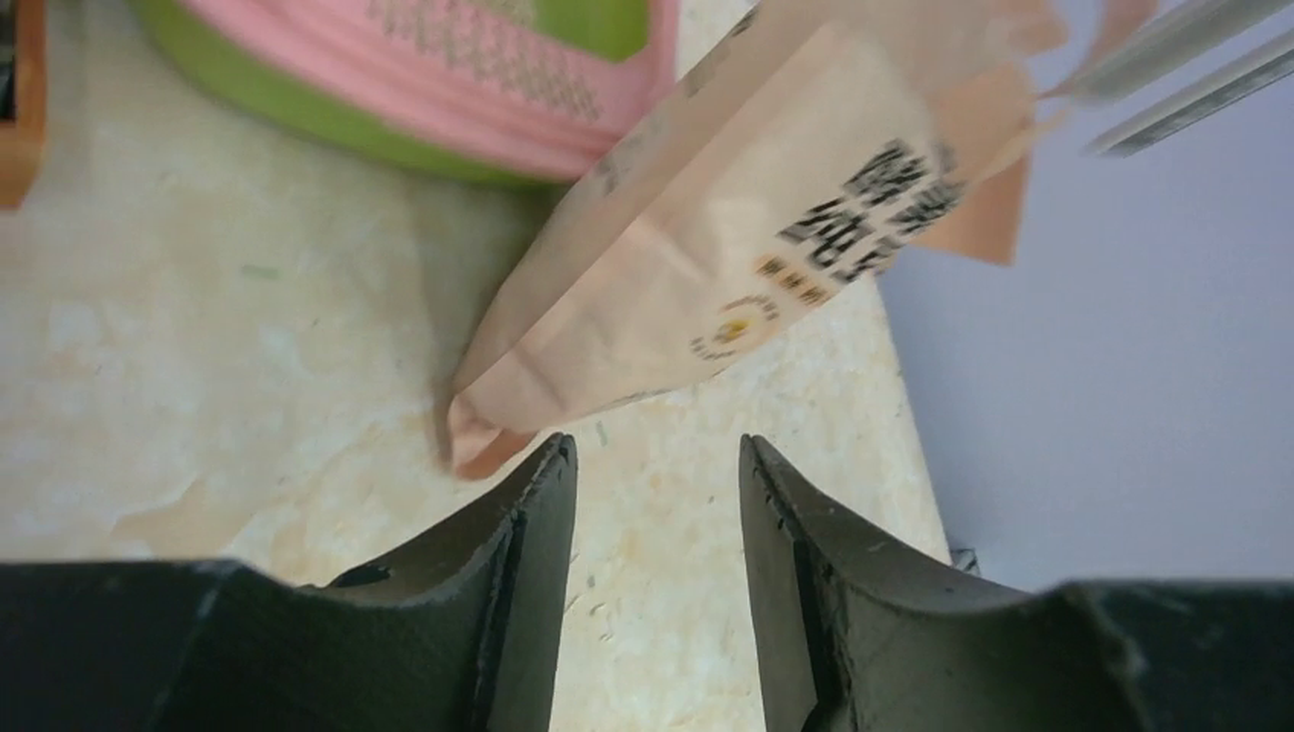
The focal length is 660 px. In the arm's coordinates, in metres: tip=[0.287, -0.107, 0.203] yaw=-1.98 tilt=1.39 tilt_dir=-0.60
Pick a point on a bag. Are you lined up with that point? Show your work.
Bag: at (843, 125)
Spot straight below the gripper: (327, 549)
Gap right in the picture ≈ 0.058 m
Gap up in the picture ≈ 0.119 m
Picture right, in the arm's axes = (cos(yaw), sin(yaw)) = (cos(-1.98), sin(-1.98)) = (-0.398, -0.917)
Picture up, in the arm's axes = (-sin(yaw), cos(yaw)) = (0.917, -0.398)
Move = gap right × picture right + gap up × picture up = 0.058 × (-0.398, -0.917) + 0.119 × (0.917, -0.398) = (0.086, -0.101) m
New position = tip + move = (0.287, -0.107) + (0.086, -0.101) = (0.373, -0.208) m
Distance to move = √(0.086² + (-0.101)²) = 0.133 m
Lined up (within 0.02 m)? 0.133 ≥ 0.02, so no
